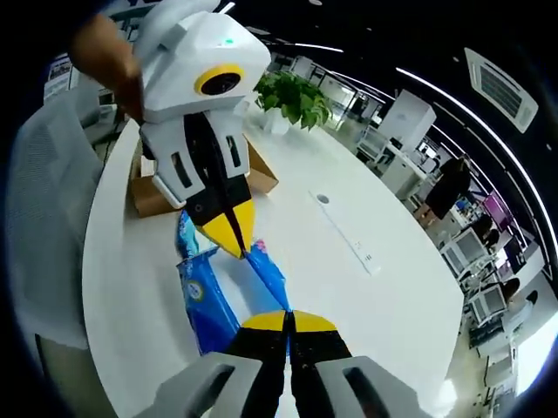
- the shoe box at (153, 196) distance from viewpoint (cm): 25
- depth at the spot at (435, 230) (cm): 205
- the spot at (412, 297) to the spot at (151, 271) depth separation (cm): 18
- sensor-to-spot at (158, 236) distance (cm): 26
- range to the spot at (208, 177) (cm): 14
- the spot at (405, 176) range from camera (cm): 247
